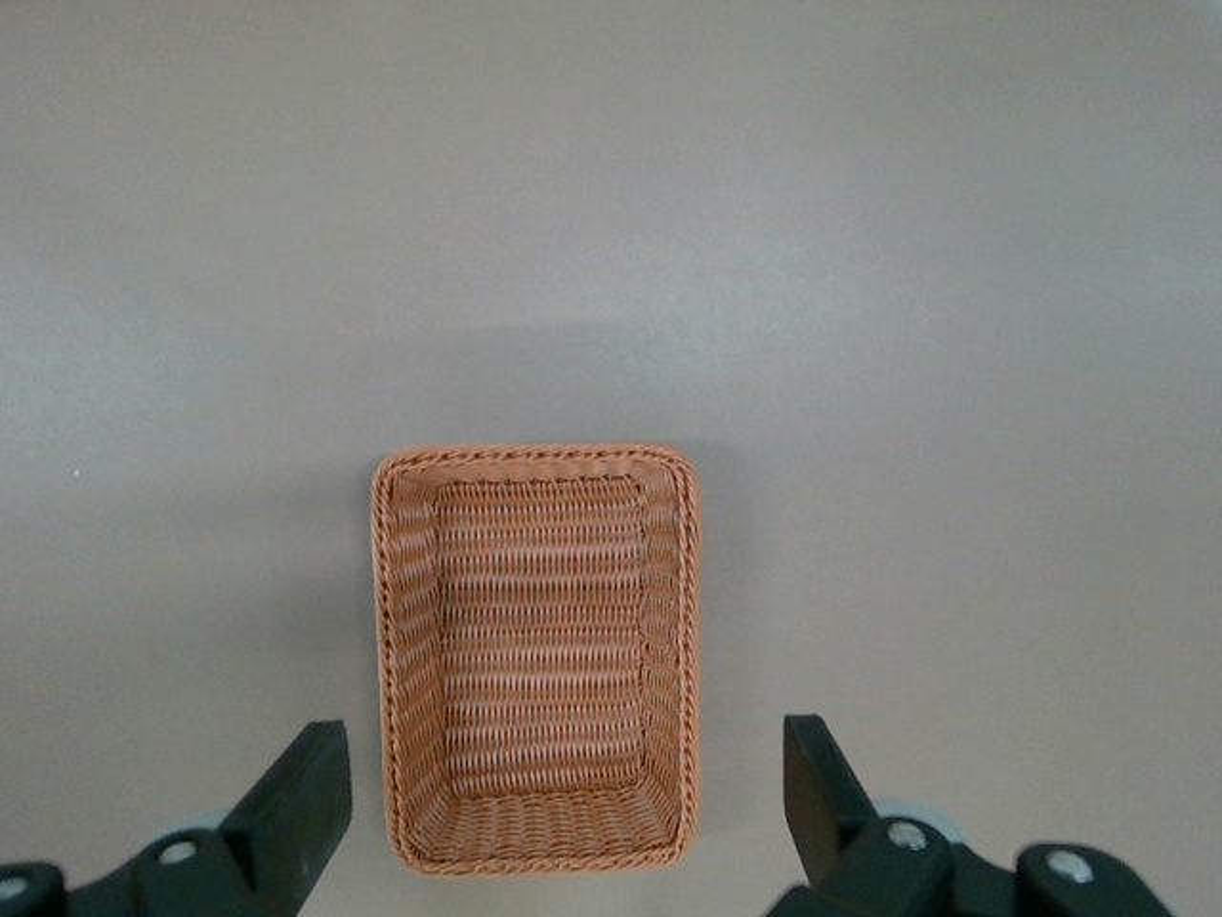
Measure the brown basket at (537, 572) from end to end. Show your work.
Actual span ≈ 33.9 cm
Opposite edges: (534, 445), (540, 869)
Span in the image = √((540 − 534)² + (869 − 445)²) = 424 px
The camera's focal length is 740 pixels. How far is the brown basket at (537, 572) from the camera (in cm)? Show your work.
Depth = focal length × actual span / span in the image = 740 × 33.9 / 424 = 59.2 cm
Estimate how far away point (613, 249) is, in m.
0.60
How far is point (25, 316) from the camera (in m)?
0.59
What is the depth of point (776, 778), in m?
0.64
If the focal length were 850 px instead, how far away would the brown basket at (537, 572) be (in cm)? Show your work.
Depth = focal length × actual span / span in the image = 850 × 33.9 / 424 = 68.0 cm
